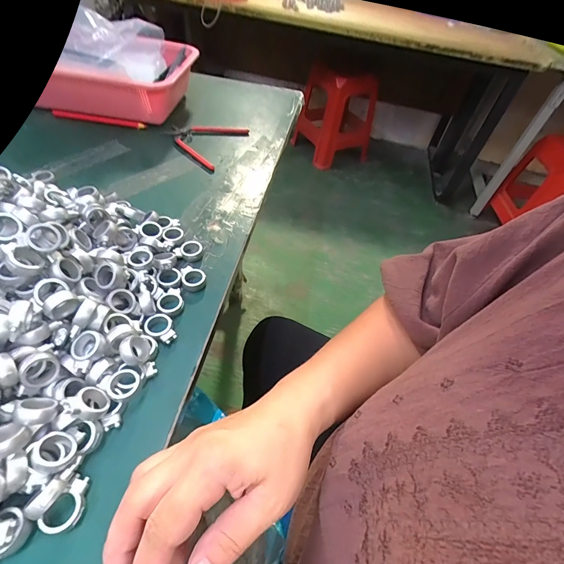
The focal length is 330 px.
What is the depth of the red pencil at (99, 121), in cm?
57.2
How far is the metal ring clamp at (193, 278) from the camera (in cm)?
36.6
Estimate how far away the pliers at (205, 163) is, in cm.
56.6
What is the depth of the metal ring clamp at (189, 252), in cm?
39.0
